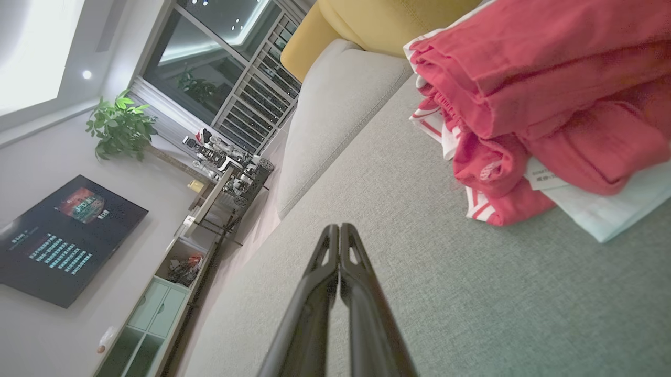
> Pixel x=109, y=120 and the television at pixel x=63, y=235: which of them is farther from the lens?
As for pixel x=109, y=120 and the television at pixel x=63, y=235, the farther away is pixel x=109, y=120.
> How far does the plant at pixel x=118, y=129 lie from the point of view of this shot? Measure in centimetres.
The camera is separated from the plant at pixel x=118, y=129 by 309.0 centimetres.
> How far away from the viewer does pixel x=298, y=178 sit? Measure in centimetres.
Pixel x=298, y=178 sits 73.1 centimetres from the camera.
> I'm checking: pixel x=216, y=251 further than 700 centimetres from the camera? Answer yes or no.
No
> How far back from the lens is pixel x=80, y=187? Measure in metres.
Looking through the camera, pixel x=80, y=187 is about 2.488 metres away.
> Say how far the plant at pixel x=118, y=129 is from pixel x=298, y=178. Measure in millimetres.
Straight-line distance, the plant at pixel x=118, y=129 to pixel x=298, y=178: 3595 millimetres.
